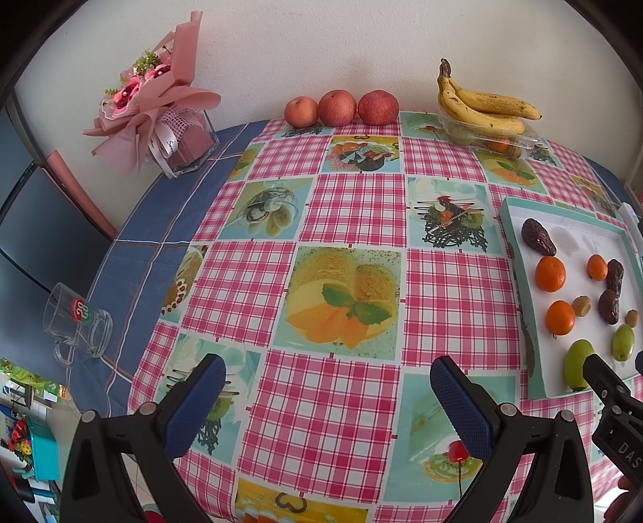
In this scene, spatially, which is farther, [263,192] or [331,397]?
[263,192]

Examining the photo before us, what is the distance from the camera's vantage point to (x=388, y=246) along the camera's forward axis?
0.260m

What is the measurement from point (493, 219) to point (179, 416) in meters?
0.346

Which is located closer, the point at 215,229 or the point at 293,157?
the point at 215,229

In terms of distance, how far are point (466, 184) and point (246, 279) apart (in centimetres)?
31.4

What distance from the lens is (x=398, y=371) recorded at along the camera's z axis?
19.7cm

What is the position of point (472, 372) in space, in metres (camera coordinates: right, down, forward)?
(0.131, 0.079, 0.182)

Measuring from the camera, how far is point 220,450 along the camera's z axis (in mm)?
175

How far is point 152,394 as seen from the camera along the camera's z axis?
0.214 meters

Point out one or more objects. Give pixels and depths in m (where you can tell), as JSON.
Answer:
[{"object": "tray", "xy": [523, 289], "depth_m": 0.189}, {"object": "glass vase", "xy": [177, 137]}, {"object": "glass mug", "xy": [76, 326]}]

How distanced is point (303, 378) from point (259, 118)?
59.2 cm

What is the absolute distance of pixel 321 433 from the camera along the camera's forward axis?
0.178m

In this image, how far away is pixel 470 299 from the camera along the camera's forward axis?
21.5 cm

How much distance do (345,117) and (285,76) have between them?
19.0 cm

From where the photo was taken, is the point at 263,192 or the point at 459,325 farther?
the point at 263,192

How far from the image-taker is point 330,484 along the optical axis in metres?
0.153

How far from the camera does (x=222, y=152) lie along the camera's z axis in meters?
0.451

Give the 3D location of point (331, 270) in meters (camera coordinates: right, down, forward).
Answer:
(0.006, -0.014, 0.258)
